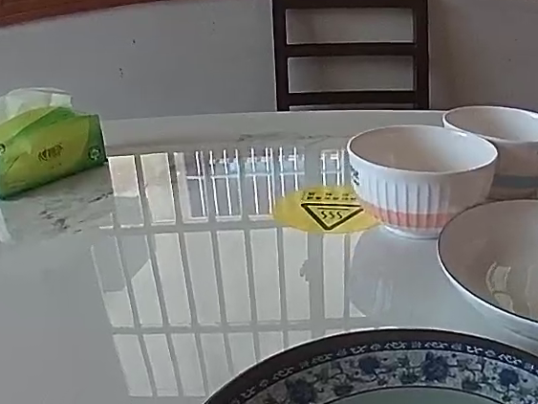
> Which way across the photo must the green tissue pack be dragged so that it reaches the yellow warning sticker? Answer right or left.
right
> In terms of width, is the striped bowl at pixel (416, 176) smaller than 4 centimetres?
No.
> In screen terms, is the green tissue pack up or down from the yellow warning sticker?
up
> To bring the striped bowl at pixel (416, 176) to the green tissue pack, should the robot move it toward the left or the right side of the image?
left
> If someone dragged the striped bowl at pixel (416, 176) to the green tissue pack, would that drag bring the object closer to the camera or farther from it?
farther
